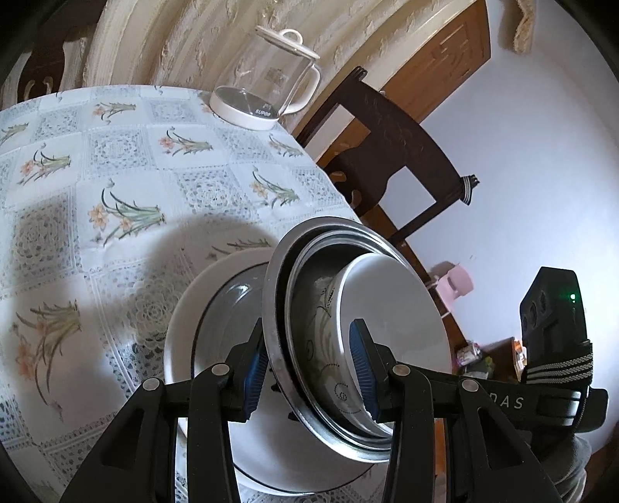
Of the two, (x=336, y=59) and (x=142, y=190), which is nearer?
(x=142, y=190)

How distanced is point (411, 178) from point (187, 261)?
6.755ft

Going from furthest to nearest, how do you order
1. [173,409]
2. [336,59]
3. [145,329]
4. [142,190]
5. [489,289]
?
[489,289] → [336,59] → [142,190] → [145,329] → [173,409]

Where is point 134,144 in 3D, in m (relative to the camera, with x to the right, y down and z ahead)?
(-0.220, -0.147, 0.209)

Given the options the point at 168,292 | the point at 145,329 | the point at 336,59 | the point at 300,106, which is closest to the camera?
the point at 145,329

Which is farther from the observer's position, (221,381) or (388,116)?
(388,116)

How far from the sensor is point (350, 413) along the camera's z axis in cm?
9.0

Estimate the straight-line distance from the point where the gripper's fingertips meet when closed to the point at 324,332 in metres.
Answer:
0.027

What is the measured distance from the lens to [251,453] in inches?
4.65

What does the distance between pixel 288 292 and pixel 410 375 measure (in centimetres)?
6.5

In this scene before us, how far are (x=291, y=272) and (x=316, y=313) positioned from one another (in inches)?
0.96

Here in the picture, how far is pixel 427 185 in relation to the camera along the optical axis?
479 millimetres

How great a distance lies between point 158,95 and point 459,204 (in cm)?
207.4

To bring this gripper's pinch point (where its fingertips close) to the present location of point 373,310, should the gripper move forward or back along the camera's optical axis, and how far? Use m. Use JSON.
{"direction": "forward", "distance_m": 0.038}

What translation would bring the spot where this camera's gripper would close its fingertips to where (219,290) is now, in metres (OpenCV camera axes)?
(-0.057, -0.017, 0.012)

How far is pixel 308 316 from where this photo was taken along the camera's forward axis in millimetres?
120

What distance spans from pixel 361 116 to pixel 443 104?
176.9 cm

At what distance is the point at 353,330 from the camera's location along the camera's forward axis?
111 millimetres

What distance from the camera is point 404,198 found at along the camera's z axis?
193.4 centimetres

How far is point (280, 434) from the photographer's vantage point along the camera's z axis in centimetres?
13.7

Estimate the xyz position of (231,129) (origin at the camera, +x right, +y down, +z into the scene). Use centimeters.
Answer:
(-13.4, -22.6, 34.6)

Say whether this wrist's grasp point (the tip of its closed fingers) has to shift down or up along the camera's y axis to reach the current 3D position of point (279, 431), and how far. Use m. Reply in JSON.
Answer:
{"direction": "down", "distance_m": 0.086}

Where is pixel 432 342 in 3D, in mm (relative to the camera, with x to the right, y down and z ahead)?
(95, 62, 161)

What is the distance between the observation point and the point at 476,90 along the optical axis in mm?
1259

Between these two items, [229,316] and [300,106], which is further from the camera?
[300,106]

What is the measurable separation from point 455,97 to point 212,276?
231.3 centimetres

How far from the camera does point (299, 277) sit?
0.126m
